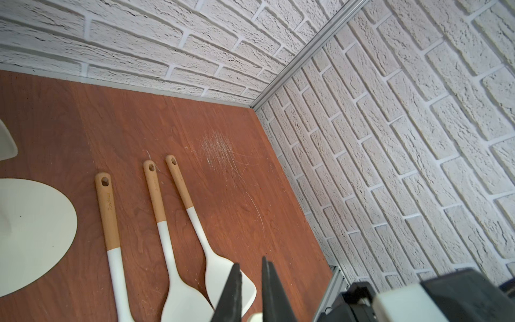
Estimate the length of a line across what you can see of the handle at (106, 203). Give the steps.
Physical size ~ 12.2 cm
Opposite edges: (102, 172), (114, 248)
Size in pixels = sqrt((114 - 102)**2 + (248 - 172)**2) = 77 px
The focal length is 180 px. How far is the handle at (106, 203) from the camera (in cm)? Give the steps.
Distance = focal length * physical size / size in pixels = 180 * 12.2 / 77 = 28.5 cm
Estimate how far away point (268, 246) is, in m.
0.520
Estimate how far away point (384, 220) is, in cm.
58.3
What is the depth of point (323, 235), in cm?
71.7
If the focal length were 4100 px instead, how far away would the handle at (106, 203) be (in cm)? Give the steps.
Distance = focal length * physical size / size in pixels = 4100 * 12.2 / 77 = 649.6 cm
